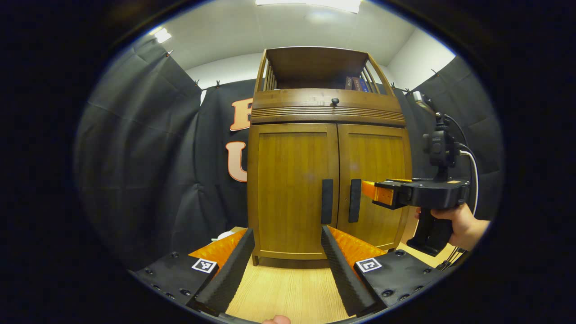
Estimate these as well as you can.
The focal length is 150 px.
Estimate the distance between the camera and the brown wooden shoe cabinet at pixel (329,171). ~0.426 m.
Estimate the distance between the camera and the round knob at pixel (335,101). ~0.418 m.
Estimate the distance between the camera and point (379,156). ~0.403 m.
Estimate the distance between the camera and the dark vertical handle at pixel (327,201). ~0.382 m.
